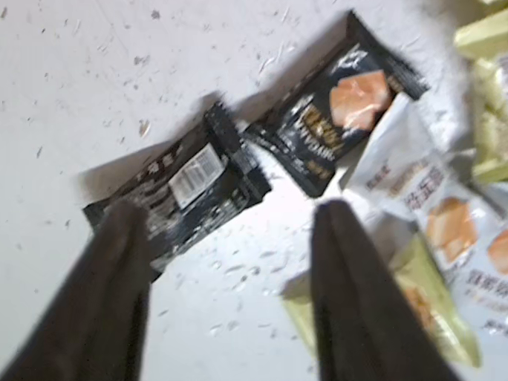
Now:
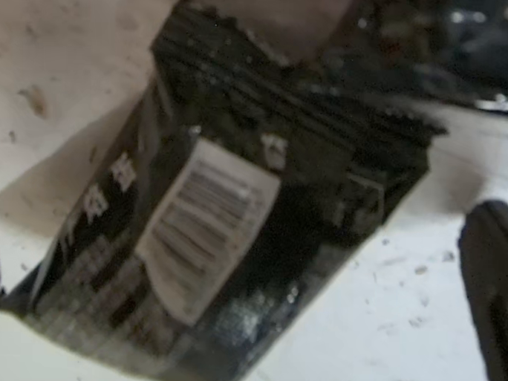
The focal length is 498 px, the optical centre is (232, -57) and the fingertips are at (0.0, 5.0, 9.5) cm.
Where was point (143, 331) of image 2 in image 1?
[162, 210]
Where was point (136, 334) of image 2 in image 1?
[159, 211]
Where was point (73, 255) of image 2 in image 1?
[139, 183]
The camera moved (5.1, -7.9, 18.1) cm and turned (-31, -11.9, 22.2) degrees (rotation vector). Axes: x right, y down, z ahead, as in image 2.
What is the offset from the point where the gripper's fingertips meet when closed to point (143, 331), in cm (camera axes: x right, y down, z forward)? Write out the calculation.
In image 1: (162, 210)
Lens distortion: small
Corrected for the turn = (162, 210) rotated by (31, 11.9, -22.2) degrees = (313, -89)
Disparity in y = -89 - 331 = -420 px
Pixels from centre = -89 - (-57) = -32 px
Depth = (focal length · move down - pixels from centre · move ahead) / disparity = (498 · (-7.9) - (-32) · 18.1) / (-420) = (-3934.2 - (-579.2)) / (-420) = -3355 / (-420) = 8.0 cm
Right of the camera ≈ -1.4 cm
Down from the camera ≈ 5.8 cm
From the fingertips = (right, down, depth) - fingertips = (-1.4, 5.8, 8.0) - (0.0, 5.0, 9.5) = (-1.4, 0.8, -1.5) cm
Between the fingers? yes
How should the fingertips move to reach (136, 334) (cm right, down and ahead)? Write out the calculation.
In image 1: (159, 211)
Lens distortion: small
Corrected for the turn = (159, 211) rotated by (31, 11.9, -22.2) degrees = (311, -87)
Disparity in y = -87 - 334 = -421 px
Pixels from centre = -87 - (-57) = -30 px
Depth = (focal length · move down - pixels from centre · move ahead) / disparity = (498 · (-7.9) - (-30) · 18.1) / (-421) = (-3934.2 - (-543)) / (-421) = -3391.2 / (-421) = 8.1 cm
Right of the camera ≈ -1.6 cm
Down from the camera ≈ 5.9 cm
From the fingertips = (right, down, depth) - fingertips = (-1.6, 5.9, 8.1) - (0.0, 5.0, 9.5) = (-1.6, 0.9, -1.4) cm
Between the fingers? yes
